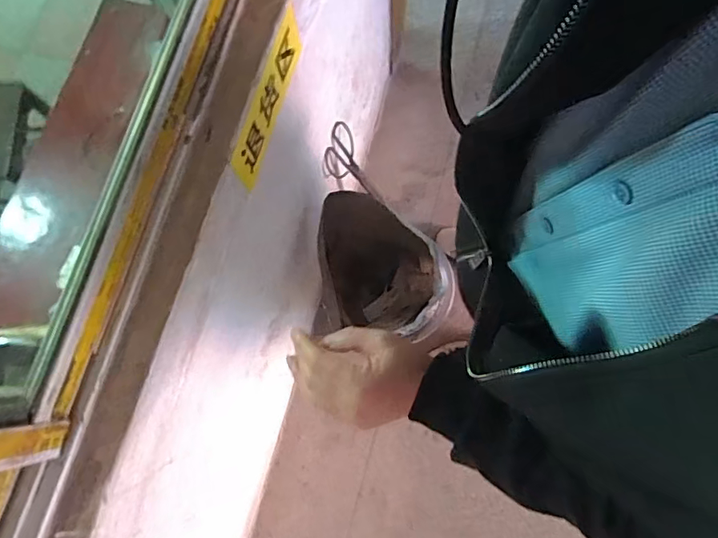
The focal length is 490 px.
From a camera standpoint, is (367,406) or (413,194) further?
(413,194)

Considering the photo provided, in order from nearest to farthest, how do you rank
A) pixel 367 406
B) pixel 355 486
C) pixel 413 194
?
pixel 367 406 → pixel 355 486 → pixel 413 194

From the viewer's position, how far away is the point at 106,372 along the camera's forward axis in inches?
20.41

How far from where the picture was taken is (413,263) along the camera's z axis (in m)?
1.22

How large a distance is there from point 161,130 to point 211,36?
0.460ft

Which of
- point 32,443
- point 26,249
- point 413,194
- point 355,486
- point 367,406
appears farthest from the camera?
point 413,194

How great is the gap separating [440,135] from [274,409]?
943mm

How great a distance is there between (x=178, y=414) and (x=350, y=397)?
318 millimetres

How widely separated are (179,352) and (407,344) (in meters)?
0.31

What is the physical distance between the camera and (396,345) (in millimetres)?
410

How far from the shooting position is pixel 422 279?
3.906 ft

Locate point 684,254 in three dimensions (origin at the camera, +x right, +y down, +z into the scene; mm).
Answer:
(145, -7, 219)

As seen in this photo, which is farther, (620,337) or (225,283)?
(225,283)

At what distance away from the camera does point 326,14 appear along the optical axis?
0.80m

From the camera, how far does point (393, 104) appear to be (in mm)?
1537

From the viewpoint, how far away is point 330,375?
0.40 metres

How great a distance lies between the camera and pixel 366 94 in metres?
1.29

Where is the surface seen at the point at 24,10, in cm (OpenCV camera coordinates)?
(-110.7, -85.8, 163.4)

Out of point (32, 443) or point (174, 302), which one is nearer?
point (32, 443)

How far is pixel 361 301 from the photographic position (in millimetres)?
1239

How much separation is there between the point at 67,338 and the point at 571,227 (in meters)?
0.45

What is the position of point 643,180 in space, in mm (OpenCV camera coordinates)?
(136, -42, 235)

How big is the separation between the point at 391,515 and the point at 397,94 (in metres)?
1.21
